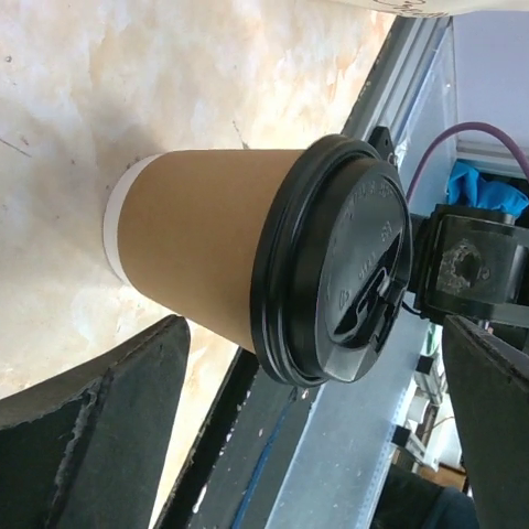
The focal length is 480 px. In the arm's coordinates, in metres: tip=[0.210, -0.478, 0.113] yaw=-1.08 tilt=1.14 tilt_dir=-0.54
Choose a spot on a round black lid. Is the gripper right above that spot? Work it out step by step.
Round black lid: at (333, 261)
Going straight down, the gripper lands at: (173, 288)
Error right in the picture ≈ 0.004 m
Error up in the picture ≈ 0.020 m
Picture right, in the arm's axes = (cos(yaw), sin(yaw)) = (cos(-1.08), sin(-1.08)) = (0.471, -0.882)
Picture up, in the arm's axes = (-sin(yaw), cos(yaw)) = (0.882, 0.471)
Move = error right · picture right + error up · picture up = 0.004 · (0.471, -0.882) + 0.020 · (0.882, 0.471) = (0.020, 0.006) m
Target = tip + move = (0.210, -0.478) + (0.020, 0.006) = (0.230, -0.472) m
Distance to move = √(0.020² + 0.006²) = 0.021 m
Lined up (within 0.02 m)? 0.021 ≥ 0.02, so no
